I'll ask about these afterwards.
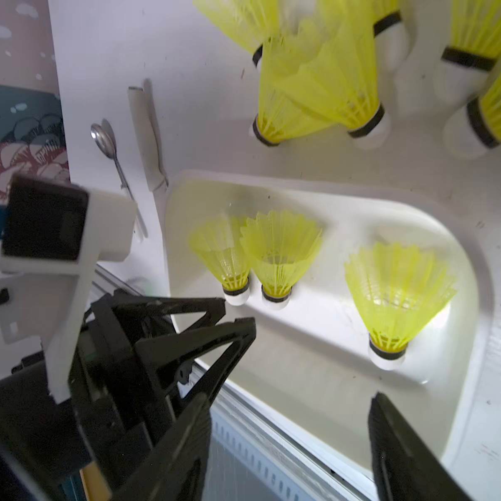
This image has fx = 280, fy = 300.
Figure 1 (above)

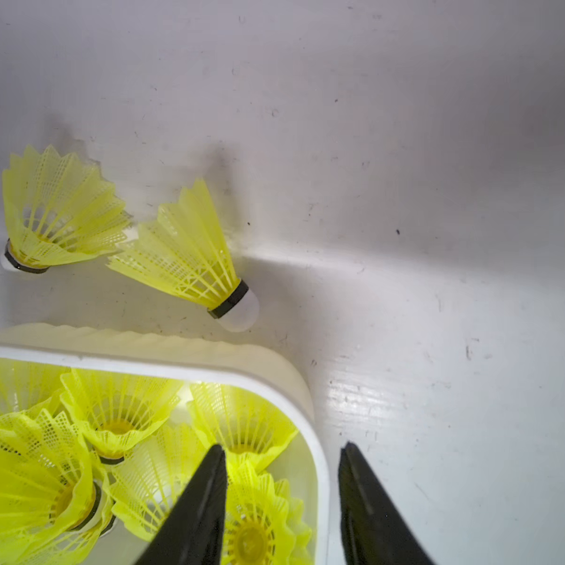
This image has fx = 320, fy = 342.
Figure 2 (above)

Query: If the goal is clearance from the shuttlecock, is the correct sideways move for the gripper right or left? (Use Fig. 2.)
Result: right
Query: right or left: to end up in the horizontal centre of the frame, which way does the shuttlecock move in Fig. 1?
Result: left
